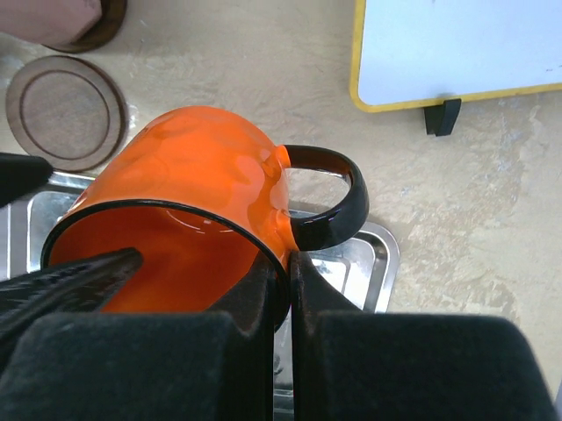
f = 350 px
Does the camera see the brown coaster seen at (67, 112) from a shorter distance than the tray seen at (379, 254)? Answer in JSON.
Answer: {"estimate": true}
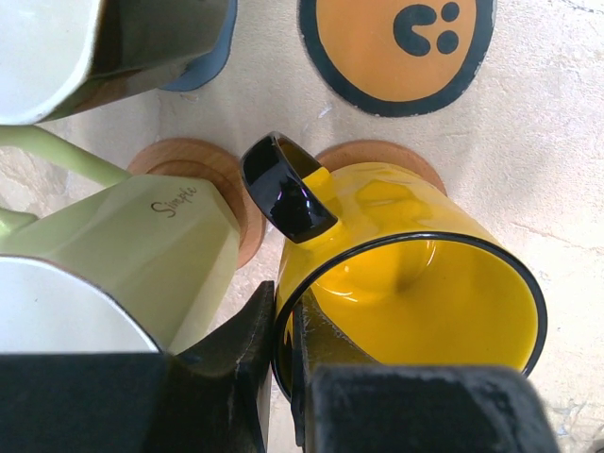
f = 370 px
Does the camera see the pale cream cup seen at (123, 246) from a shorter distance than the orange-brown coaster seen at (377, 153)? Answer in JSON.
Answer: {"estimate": true}
